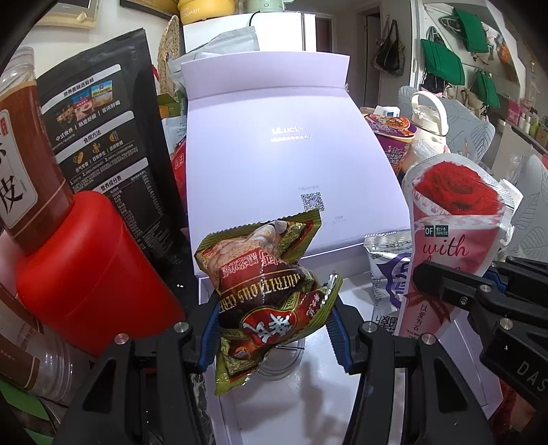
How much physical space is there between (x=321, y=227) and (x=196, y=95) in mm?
225

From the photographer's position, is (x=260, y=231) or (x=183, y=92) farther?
(x=183, y=92)

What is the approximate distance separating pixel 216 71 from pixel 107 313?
0.270 meters

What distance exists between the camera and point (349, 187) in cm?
19.4

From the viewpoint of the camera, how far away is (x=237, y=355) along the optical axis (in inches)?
3.32

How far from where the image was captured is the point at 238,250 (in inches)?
3.69

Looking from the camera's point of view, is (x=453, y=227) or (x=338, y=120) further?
(x=338, y=120)

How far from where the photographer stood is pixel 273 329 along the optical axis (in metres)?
0.074

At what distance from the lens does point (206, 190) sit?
0.601 feet

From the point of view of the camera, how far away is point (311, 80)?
0.762 feet

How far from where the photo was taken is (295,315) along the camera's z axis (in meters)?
0.077

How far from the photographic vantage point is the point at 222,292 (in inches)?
3.47

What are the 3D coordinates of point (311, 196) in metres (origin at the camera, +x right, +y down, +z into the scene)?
(0.035, -0.032, 0.188)

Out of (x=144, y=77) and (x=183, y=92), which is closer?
(x=144, y=77)

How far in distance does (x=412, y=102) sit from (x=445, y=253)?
402mm

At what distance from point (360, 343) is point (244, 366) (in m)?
0.053

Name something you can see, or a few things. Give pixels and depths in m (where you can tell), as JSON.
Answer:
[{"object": "open white box", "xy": [301, 404], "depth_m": 0.130}, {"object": "brown jar", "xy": [26, 164]}, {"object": "red canister", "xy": [89, 281]}, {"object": "black pouch", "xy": [106, 143], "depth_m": 0.129}, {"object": "crumpled green-and-red cereal packet", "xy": [266, 290], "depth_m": 0.080}]

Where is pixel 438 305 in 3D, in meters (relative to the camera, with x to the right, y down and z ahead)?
(0.101, 0.045, 0.092)
